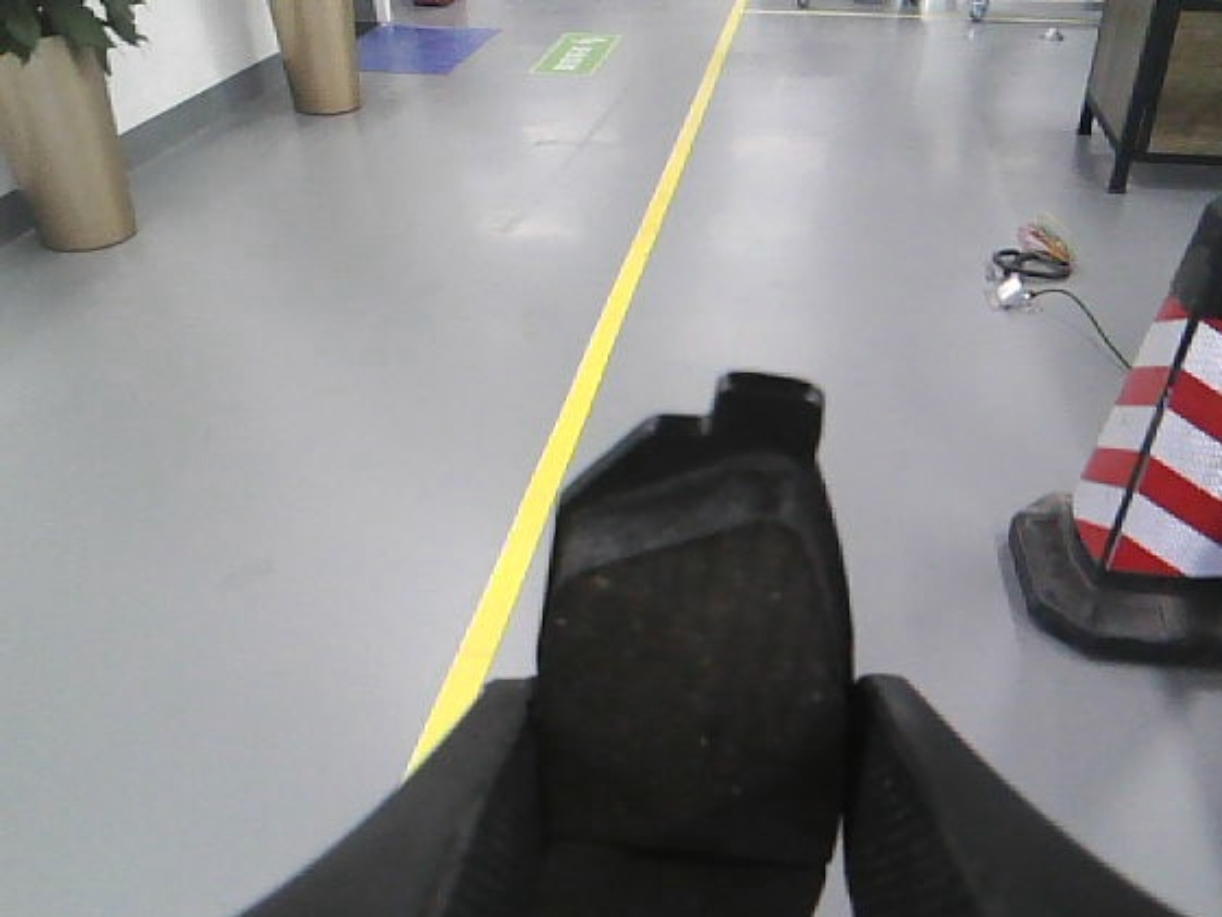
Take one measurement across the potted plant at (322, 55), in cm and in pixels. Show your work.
Actual size ≈ 25.1 cm
Endpoints: (283, 58), (357, 53)
Size in the image = sqrt((357 - 283)^2 + (58 - 53)^2) = 74 px
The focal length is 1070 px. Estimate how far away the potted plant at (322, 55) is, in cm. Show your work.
Distance = focal length * actual size / size in the image = 1070 * 25.1 / 74 = 362.9 cm
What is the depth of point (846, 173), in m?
3.404
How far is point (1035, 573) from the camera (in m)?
1.674
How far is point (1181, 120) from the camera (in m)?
3.131
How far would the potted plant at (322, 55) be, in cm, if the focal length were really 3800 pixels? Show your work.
Distance = focal length * actual size / size in the image = 3800 * 25.1 / 74 = 1288.9 cm
